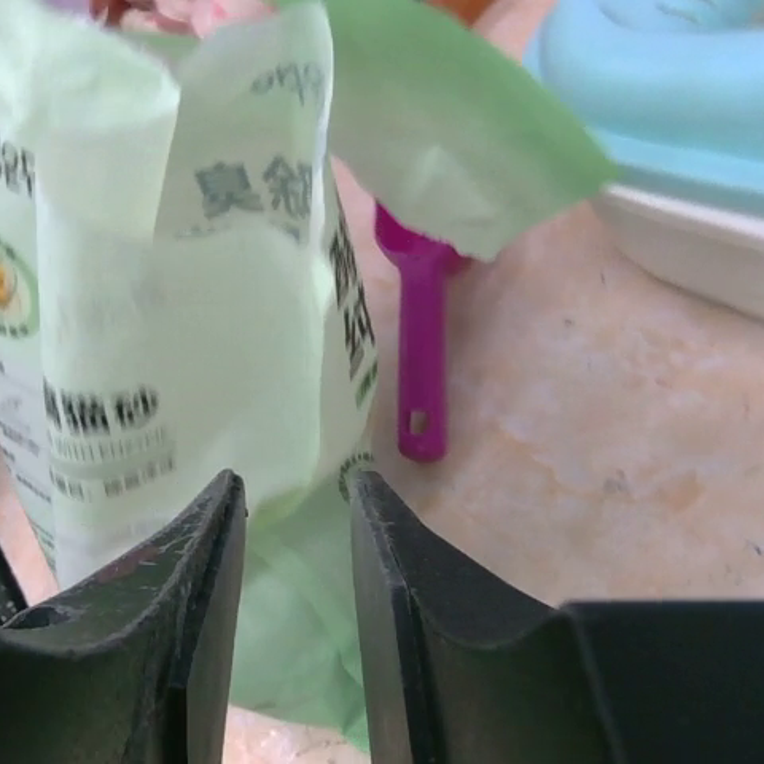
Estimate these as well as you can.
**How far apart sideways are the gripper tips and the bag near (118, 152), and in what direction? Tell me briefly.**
For the bag near (118, 152): 4.3 centimeters to the left.

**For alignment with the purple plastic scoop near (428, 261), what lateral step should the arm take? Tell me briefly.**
Around 6.4 centimeters to the right.

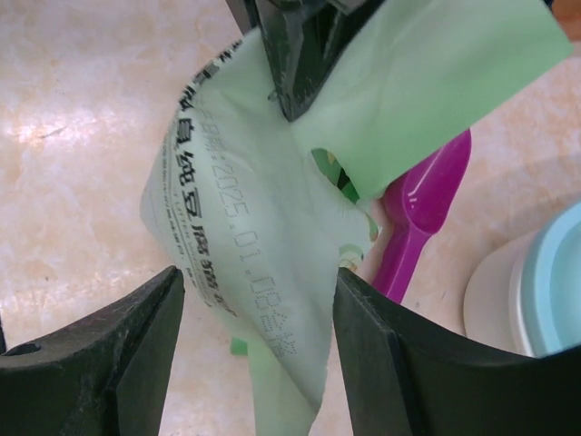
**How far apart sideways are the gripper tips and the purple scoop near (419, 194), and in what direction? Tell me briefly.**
For the purple scoop near (419, 194): 14.1 centimeters to the right.

